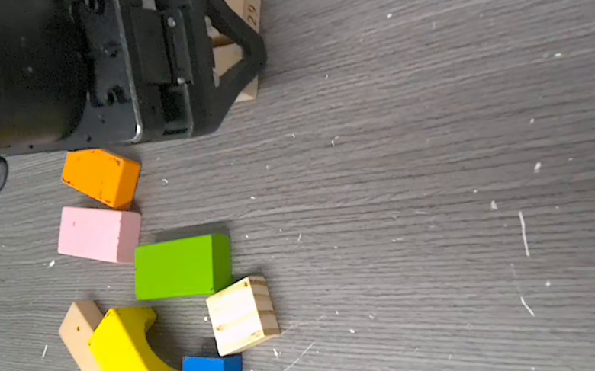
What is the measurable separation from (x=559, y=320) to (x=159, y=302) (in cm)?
21.7

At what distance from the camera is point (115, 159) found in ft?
1.055

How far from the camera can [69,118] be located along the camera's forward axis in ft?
0.653

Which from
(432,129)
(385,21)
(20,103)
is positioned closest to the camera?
(20,103)

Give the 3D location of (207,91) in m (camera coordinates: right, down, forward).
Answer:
(-0.035, -0.033, 0.207)

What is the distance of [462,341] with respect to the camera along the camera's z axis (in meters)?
0.201

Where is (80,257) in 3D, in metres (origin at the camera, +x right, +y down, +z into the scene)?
(-0.145, 0.047, 0.353)

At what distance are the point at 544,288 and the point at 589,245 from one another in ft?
0.071

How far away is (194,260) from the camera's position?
0.272m

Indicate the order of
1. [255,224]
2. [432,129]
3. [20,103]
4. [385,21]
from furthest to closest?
[255,224] → [385,21] → [432,129] → [20,103]

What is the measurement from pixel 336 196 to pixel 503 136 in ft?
0.262

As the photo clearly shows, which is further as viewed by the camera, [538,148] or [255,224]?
[255,224]

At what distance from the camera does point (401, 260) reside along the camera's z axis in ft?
0.727

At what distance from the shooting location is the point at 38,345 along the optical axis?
367 mm

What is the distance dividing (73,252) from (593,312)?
0.294 meters

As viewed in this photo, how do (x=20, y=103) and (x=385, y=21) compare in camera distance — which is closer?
(x=20, y=103)

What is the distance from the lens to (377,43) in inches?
9.67

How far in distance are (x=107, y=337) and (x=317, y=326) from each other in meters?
0.122

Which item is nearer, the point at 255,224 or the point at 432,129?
the point at 432,129

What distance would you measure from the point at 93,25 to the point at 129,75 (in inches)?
0.89

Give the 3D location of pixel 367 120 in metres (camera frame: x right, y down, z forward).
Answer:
(0.033, -0.027, 0.243)

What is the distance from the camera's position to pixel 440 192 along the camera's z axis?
0.710 ft

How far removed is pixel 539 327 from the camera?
186 millimetres
